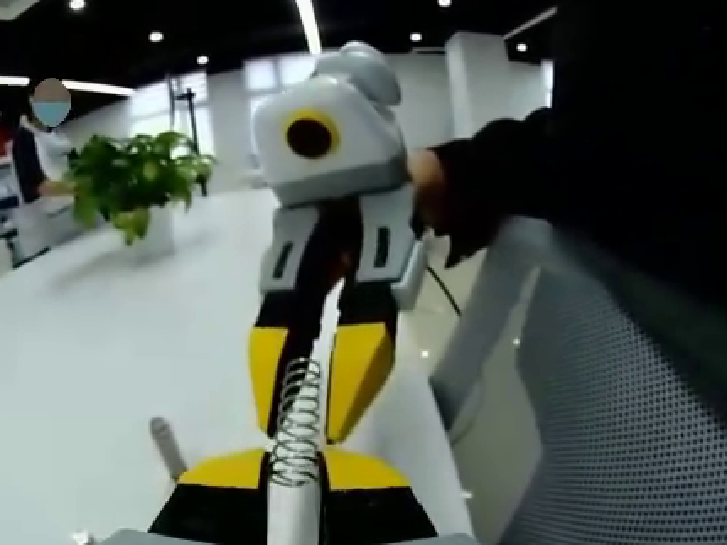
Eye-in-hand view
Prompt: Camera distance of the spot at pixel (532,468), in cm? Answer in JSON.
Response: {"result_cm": 19.6}

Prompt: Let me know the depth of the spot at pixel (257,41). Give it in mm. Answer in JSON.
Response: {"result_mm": 4064}

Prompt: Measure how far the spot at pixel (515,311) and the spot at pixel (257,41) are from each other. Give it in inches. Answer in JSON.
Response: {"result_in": 205.7}

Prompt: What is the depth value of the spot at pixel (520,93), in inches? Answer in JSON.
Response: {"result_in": 162.7}

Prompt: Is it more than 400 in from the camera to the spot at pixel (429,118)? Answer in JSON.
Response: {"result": false}

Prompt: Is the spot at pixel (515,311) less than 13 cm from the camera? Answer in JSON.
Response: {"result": false}

